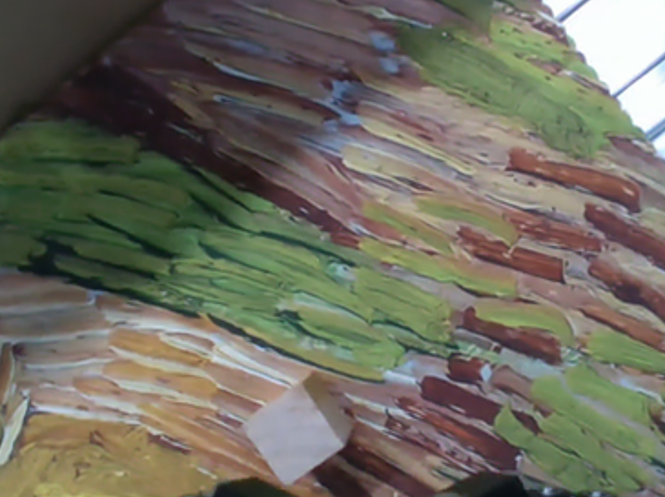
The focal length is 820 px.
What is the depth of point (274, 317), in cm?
35.7
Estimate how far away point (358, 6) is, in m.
0.347
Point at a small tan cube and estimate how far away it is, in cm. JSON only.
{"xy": [301, 426], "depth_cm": 32.9}
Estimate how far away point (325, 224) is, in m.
0.354
